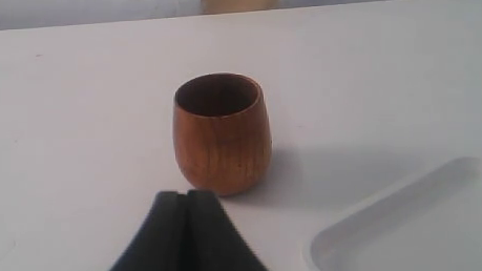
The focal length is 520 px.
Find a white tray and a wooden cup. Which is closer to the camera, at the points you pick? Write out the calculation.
White tray: at (417, 262), depth ≈ 32.3 cm
Wooden cup: at (222, 123), depth ≈ 35.7 cm
Comparison: 32.3 < 35.7
Answer: white tray
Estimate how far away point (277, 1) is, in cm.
72.0
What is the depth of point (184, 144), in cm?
37.9
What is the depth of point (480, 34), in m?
0.573
